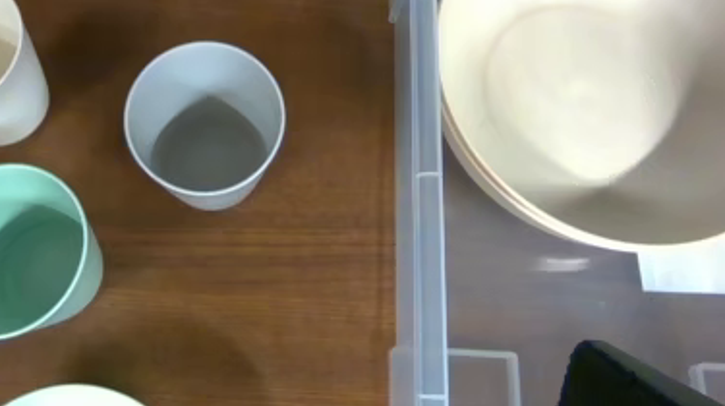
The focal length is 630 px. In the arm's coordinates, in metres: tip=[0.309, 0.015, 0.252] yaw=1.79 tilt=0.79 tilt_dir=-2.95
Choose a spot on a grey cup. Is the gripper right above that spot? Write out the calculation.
Grey cup: at (203, 122)
Going straight down, the gripper lands at: (254, 372)
Gap right in the image ≈ -0.033 m
Gap up in the image ≈ 0.142 m
Image right, in the arm's axes = (cos(yaw), sin(yaw)) = (cos(1.79), sin(1.79)) = (-0.217, 0.976)
Image up, in the arm's axes = (-sin(yaw), cos(yaw)) = (-0.976, -0.217)
Move = gap right × image right + gap up × image up = -0.033 × (-0.217, 0.976) + 0.142 × (-0.976, -0.217) = (-0.131, -0.063) m
Target = tip + move = (0.309, 0.015) + (-0.131, -0.063) = (0.178, -0.048) m
Distance to move = √((-0.131)² + (-0.063)²) = 0.145 m
Lined up (within 0.02 m)? 0.145 ≥ 0.02, so no
